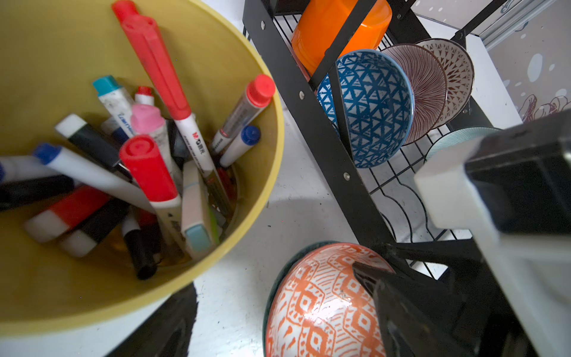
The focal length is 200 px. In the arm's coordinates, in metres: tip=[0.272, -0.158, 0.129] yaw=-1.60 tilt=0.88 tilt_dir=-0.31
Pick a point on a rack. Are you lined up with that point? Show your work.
Rack: at (323, 136)
Spot straight below the gripper: (243, 273)
Offset right in the picture: about 0.066 m
Offset up in the picture: about 0.124 m
Picture right, in the arm's axes = (cos(yaw), sin(yaw)) = (cos(-1.60), sin(-1.60)) = (-0.029, -1.000)
Picture up, in the arm's axes = (-sin(yaw), cos(yaw)) = (1.000, -0.029)
Move = offset right * picture right + offset up * picture up = 0.066 * (-0.029, -1.000) + 0.124 * (1.000, -0.029) = (0.122, -0.070) m
New position = tip + move = (0.272, -0.158) + (0.122, -0.070) = (0.394, -0.228) m
Distance to move = sqrt(0.122^2 + (-0.070)^2) = 0.141 m
Lined up (within 0.02 m)? 0.141 >= 0.02, so no
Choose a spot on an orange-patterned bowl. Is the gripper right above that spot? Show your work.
Orange-patterned bowl: at (321, 303)
Spot straight below the gripper: (243, 273)
Offset right in the picture: about 0.055 m
Offset up in the picture: about -0.018 m
Picture right, in the arm's axes = (cos(yaw), sin(yaw)) = (cos(-1.60), sin(-1.60)) = (-0.029, -1.000)
Picture up, in the arm's axes = (-sin(yaw), cos(yaw)) = (1.000, -0.029)
Move = offset right * picture right + offset up * picture up = 0.055 * (-0.029, -1.000) + (-0.018) * (1.000, -0.029) = (-0.020, -0.054) m
New position = tip + move = (0.272, -0.158) + (-0.020, -0.054) = (0.252, -0.212) m
Distance to move = sqrt((-0.020)^2 + (-0.054)^2) = 0.058 m
Lined up (within 0.02 m)? 0.058 >= 0.02, so no
